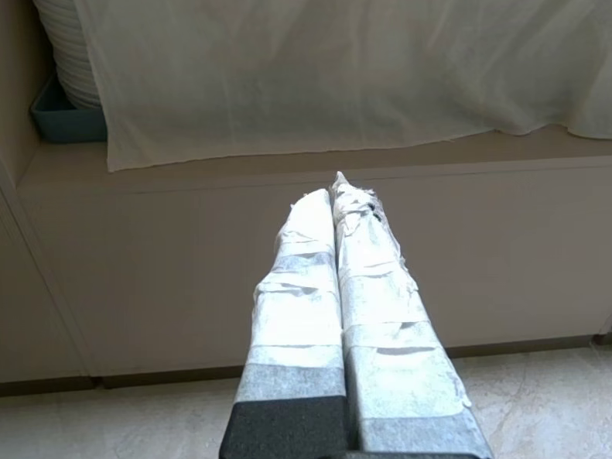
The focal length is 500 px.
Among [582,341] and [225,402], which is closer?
[225,402]

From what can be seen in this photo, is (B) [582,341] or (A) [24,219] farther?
(B) [582,341]

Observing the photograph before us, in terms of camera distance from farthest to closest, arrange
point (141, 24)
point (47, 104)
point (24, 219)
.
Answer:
1. point (47, 104)
2. point (24, 219)
3. point (141, 24)

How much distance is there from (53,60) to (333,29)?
37.5 centimetres

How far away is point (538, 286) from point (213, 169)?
495 mm

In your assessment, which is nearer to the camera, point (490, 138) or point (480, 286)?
point (490, 138)

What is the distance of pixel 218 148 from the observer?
565 millimetres

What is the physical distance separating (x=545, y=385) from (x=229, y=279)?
54.8 cm

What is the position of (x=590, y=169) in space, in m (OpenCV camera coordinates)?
(0.336, -0.071, 0.592)

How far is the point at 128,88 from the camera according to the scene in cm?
54.0

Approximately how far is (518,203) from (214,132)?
0.378m

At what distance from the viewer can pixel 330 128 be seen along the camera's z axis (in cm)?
58.3

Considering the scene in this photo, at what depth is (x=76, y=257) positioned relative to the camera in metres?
0.585

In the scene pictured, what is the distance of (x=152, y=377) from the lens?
77.5cm

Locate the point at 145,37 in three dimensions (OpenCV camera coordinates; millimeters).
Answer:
(-169, -200, 510)

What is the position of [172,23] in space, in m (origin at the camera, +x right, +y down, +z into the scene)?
(-0.139, -0.214, 0.508)

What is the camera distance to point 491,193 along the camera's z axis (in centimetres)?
59.9

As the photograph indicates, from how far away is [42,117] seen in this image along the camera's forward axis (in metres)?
0.565

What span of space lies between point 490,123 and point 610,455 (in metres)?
0.529

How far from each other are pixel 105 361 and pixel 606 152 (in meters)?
0.722

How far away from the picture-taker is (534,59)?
579 mm

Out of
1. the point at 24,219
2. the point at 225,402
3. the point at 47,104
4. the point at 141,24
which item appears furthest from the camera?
the point at 225,402

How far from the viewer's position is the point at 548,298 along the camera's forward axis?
0.742 metres
